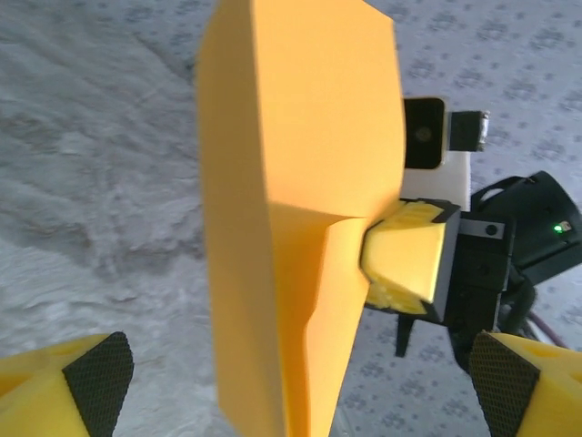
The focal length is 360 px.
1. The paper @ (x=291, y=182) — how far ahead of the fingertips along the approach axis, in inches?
1.8 inches more.
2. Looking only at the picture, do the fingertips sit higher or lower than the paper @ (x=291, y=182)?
In the picture, the fingertips appear lower than the paper @ (x=291, y=182).
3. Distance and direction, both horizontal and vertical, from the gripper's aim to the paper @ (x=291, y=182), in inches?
Go 0.1 inches to the left and 1.2 inches up.
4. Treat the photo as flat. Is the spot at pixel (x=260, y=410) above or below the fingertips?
In the photo, the spot at pixel (x=260, y=410) is below the fingertips.
